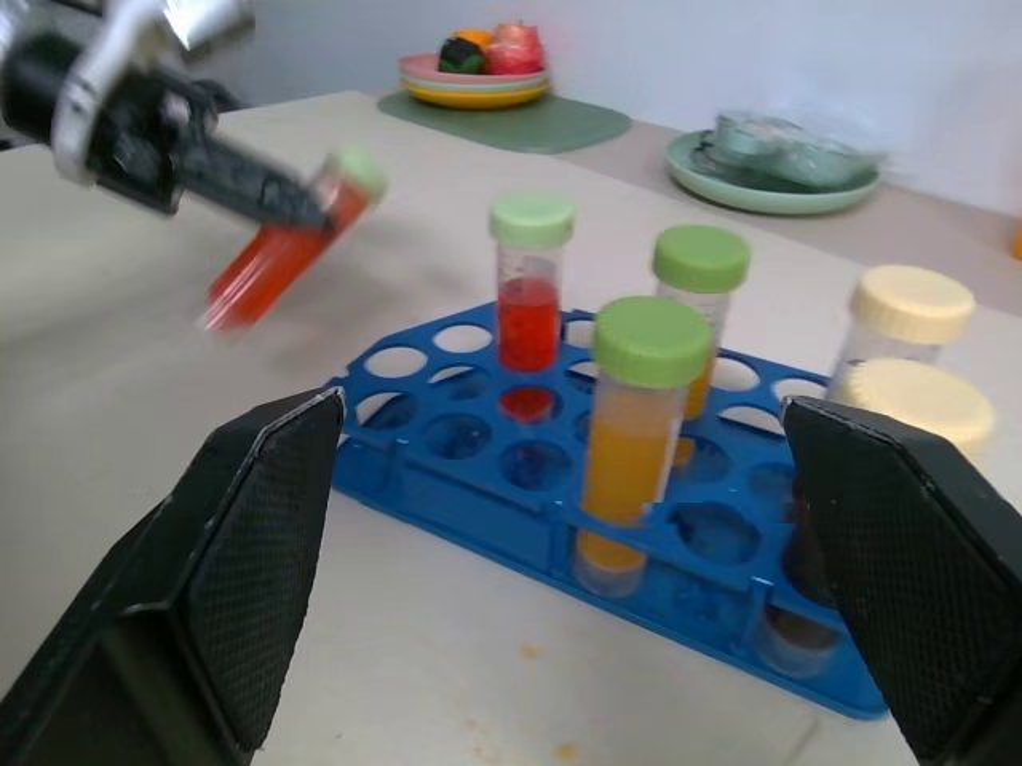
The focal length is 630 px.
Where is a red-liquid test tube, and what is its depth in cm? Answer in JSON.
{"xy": [348, 182], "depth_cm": 30.3}
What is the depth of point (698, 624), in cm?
23.1
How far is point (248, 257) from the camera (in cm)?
30.1
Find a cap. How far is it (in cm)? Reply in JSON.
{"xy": [650, 342], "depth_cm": 17.8}
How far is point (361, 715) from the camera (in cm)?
21.5
